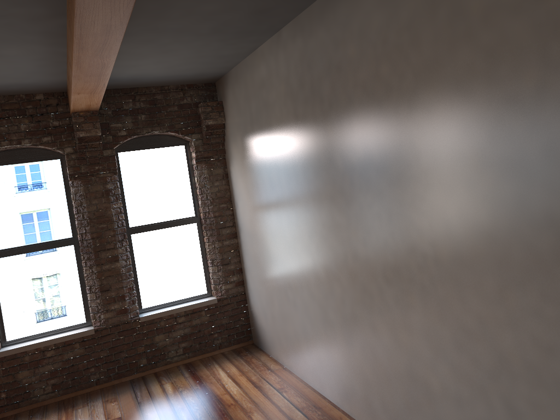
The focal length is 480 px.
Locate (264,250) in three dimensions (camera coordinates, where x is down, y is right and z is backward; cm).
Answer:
(70, -17, -542)

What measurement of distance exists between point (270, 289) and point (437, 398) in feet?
8.61

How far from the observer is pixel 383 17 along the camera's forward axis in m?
2.98

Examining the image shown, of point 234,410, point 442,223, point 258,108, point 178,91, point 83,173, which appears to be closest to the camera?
point 442,223

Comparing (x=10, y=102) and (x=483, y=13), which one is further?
(x=10, y=102)

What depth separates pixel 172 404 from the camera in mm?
4841

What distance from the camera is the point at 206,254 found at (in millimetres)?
6220

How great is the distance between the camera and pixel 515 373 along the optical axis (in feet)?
8.05

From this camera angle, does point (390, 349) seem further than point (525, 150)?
Yes

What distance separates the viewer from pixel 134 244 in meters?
5.90

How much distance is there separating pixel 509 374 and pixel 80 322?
15.6 ft

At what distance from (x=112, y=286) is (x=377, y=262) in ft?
11.4

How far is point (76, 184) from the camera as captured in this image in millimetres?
5537

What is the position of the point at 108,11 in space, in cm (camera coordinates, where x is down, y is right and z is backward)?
(-94, -91, -257)

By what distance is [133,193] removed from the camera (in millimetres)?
5942

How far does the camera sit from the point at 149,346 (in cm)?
577

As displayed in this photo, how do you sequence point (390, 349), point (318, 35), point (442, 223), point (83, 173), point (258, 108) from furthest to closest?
point (83, 173)
point (258, 108)
point (318, 35)
point (390, 349)
point (442, 223)

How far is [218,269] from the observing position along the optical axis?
617cm

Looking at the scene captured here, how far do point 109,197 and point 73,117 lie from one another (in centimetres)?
98

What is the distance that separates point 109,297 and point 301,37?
3688mm

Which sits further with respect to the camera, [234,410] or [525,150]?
[234,410]

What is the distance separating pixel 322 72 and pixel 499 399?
2.47 metres

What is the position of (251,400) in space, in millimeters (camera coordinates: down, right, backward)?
(2061, -273, -4689)
